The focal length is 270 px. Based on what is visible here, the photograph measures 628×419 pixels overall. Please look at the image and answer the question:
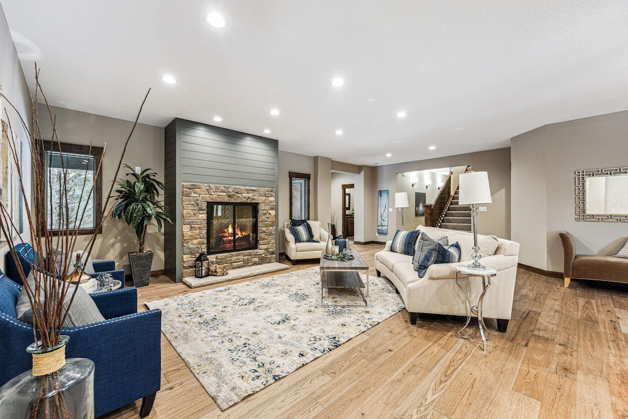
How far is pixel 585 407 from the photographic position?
5.63 ft

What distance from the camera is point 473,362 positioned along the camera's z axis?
2186 millimetres

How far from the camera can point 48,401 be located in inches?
34.5

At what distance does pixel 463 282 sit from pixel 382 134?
3.23 metres

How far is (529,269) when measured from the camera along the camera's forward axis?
16.5 ft

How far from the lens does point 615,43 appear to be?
2.39 meters

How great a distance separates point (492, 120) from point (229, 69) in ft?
13.2

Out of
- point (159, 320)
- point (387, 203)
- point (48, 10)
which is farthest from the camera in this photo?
point (387, 203)

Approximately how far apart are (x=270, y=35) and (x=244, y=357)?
2.67 m

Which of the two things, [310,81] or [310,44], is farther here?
[310,81]

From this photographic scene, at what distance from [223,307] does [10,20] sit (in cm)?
316

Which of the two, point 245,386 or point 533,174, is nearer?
point 245,386

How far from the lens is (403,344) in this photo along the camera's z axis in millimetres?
2467

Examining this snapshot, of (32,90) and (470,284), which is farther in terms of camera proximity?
(32,90)

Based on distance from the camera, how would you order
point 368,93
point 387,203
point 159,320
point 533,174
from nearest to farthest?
point 159,320 → point 368,93 → point 533,174 → point 387,203

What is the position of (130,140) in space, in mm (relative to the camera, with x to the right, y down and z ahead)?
(-2889, -1094, 4328)

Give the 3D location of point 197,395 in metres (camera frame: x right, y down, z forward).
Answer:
(-0.78, 1.24, 1.83)

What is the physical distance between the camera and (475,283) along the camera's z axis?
270 cm

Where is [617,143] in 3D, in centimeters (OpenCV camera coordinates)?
(454, -98, 411)

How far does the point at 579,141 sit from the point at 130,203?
7085mm

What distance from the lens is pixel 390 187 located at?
8484mm

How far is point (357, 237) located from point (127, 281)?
629 cm

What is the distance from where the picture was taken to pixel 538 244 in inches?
191
